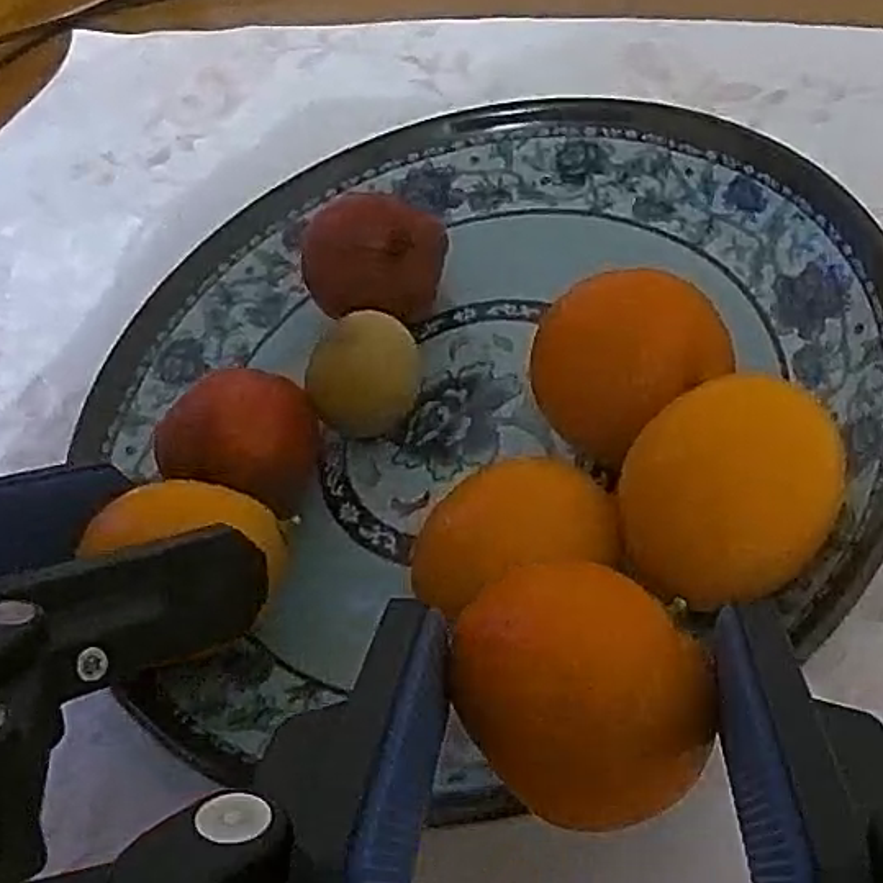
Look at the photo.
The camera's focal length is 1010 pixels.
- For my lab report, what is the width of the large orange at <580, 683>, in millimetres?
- 34 mm
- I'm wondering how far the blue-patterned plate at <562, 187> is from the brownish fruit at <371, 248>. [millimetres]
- 56 mm
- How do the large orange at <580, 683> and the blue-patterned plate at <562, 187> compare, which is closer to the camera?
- the large orange
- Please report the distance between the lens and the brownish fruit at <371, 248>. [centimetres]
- 20.5 cm
